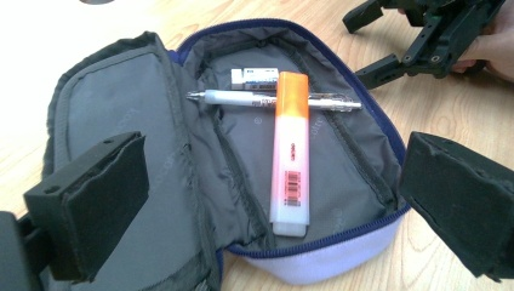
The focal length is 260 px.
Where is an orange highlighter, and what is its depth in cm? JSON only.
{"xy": [290, 178], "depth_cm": 17.5}
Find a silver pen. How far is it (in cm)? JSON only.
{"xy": [324, 101], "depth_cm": 22.1}
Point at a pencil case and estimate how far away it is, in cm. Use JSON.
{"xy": [203, 218], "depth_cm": 15.0}
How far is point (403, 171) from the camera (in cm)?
8.7
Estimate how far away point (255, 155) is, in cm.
20.5
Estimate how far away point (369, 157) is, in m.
0.21
